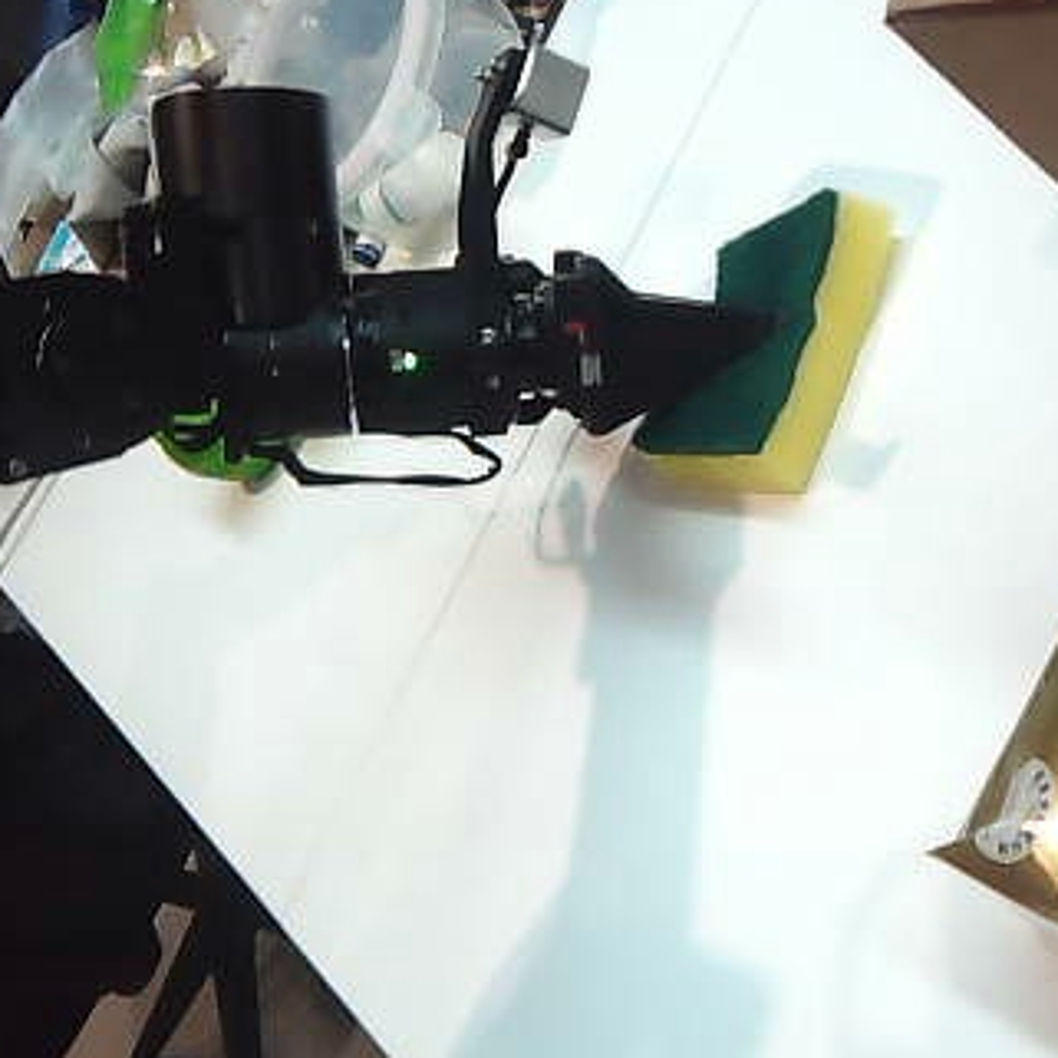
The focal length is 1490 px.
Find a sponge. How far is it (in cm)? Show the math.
Location: (749, 433)
Edge pixels: (712, 485), (830, 192)
Apparent span = √((830 − 712)² + (485 − 192)²) = 316 px
Physical span ≈ 10.9 cm
Depth = focal length × physical span ÷ apparent span = 1490 × 10.9 ÷ 316 = 51.4 cm
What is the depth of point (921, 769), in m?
0.434
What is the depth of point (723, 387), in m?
0.537
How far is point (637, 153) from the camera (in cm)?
69.8
